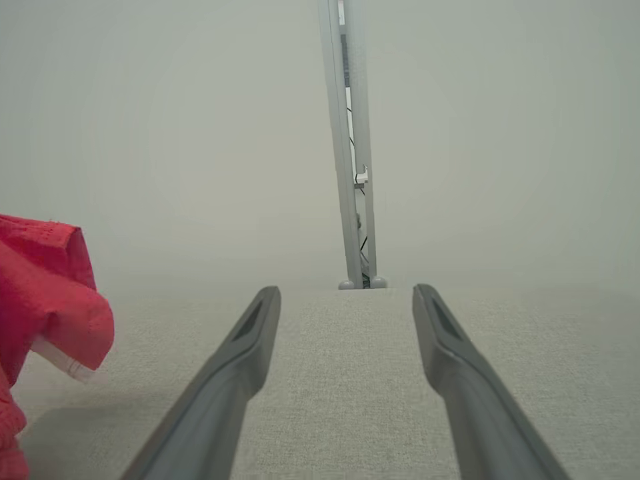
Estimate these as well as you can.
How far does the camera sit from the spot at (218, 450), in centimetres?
6.1 cm.
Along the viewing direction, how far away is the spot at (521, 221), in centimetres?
68.3 cm.
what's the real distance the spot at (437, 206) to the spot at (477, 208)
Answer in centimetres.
8.6 cm.
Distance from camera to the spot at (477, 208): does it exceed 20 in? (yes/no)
Yes.
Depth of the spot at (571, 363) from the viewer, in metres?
0.285 m.
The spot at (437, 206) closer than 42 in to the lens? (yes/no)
Yes.
